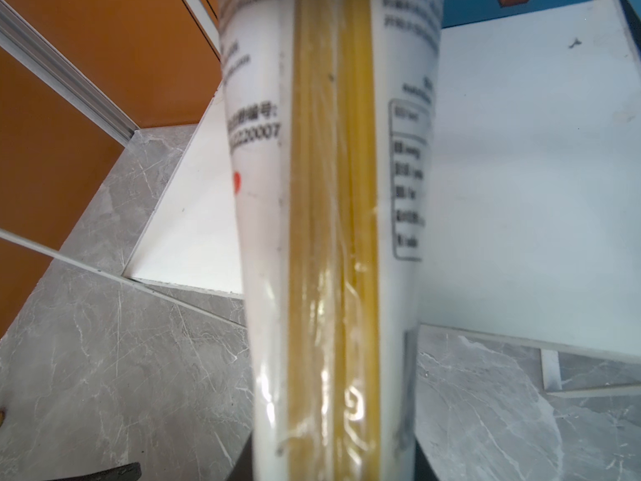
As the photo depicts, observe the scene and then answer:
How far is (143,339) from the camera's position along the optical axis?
1.257 feet

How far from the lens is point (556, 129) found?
5.22 inches

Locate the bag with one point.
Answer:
[328, 210]

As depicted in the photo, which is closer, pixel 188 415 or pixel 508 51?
pixel 508 51

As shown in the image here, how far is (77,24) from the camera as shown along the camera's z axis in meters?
0.48

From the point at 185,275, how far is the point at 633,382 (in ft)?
1.08

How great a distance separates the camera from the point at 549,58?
152 mm

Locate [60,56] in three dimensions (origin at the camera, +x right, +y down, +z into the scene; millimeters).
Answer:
(-479, -317, 547)

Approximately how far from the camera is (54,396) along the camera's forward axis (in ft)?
1.28

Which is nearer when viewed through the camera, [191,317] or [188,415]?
[188,415]

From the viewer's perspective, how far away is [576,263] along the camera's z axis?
0.10m

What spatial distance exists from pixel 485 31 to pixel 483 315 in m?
0.18

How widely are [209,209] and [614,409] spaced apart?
32.4 centimetres

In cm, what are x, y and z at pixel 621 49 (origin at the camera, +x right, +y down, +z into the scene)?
(16.4, -9.7, 13.9)

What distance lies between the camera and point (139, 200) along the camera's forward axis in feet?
1.73

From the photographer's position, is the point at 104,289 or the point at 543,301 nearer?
the point at 543,301

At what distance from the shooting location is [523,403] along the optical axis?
214 mm

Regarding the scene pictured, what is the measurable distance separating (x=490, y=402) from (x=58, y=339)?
0.57 metres
